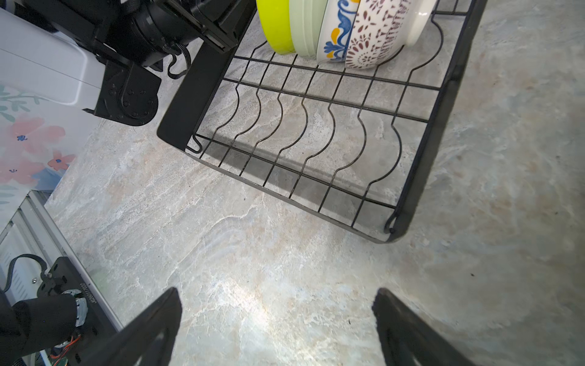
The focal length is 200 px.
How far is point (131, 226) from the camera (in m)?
0.34
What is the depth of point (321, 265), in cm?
22.9
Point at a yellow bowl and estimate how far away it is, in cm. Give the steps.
Position in the image: (275, 32)
Edge pixels: (262, 28), (289, 24)
Size in pixels = sqrt((289 - 262)^2 + (28 - 24)^2) = 27 px
Real size: about 3.0 cm
Depth = focal length * real size / size in pixels = 200 * 3.0 / 27 = 22.2 cm
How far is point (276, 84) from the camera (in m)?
0.30
